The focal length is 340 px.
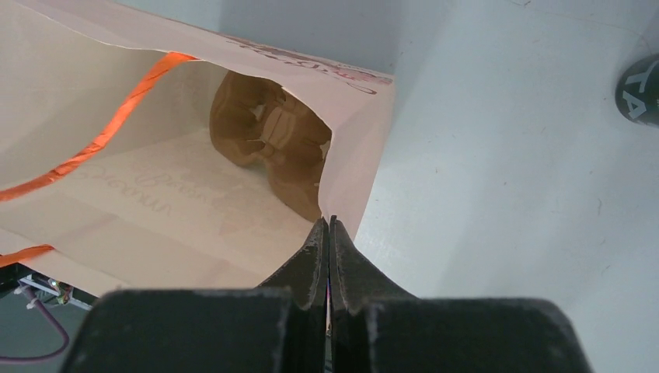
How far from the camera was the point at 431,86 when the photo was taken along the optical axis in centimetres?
35.7

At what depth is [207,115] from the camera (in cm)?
36.4

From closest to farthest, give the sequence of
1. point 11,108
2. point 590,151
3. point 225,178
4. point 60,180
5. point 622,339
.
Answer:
point 11,108, point 60,180, point 225,178, point 590,151, point 622,339

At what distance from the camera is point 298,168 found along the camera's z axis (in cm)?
30.1

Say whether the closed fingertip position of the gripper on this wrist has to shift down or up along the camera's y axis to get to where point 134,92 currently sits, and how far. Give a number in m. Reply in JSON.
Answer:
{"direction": "up", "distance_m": 0.088}

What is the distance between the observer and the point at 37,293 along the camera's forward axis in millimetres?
504

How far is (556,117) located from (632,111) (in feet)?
0.19

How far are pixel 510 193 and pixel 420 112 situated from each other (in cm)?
13.5

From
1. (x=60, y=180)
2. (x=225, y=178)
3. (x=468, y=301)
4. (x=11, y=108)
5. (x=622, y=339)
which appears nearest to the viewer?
(x=468, y=301)

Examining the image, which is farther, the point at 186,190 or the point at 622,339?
the point at 622,339

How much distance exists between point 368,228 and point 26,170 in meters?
0.31

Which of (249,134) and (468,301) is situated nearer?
(468,301)

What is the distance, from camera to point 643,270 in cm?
36.6

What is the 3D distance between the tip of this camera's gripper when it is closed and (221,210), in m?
0.14

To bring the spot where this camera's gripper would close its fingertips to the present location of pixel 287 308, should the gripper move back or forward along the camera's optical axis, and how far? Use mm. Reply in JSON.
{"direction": "back", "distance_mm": 114}

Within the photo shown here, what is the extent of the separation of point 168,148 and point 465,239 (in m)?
0.33

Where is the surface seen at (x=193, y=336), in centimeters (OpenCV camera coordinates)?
(-1.3, 1.4, 3.1)

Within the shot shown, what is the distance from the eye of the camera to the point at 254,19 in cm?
36.8

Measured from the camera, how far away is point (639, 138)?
1.108ft

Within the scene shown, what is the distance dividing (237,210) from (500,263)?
1.009 feet

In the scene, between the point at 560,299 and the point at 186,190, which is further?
the point at 560,299

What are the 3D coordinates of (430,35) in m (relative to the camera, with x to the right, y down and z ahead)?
(0.102, -0.157, 0.345)

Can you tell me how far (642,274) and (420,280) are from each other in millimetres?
241

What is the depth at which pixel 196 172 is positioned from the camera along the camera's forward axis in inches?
11.49

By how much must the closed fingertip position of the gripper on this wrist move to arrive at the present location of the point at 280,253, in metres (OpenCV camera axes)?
(-0.034, 0.029, 0.079)

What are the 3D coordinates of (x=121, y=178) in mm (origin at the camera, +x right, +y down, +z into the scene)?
(-159, -6, 252)

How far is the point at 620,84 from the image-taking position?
321 millimetres
